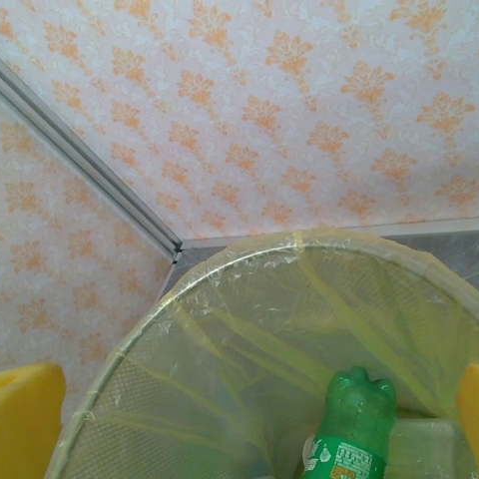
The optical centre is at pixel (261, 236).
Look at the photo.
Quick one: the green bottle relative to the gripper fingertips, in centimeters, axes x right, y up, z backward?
(7.4, -12.3, -22.3)
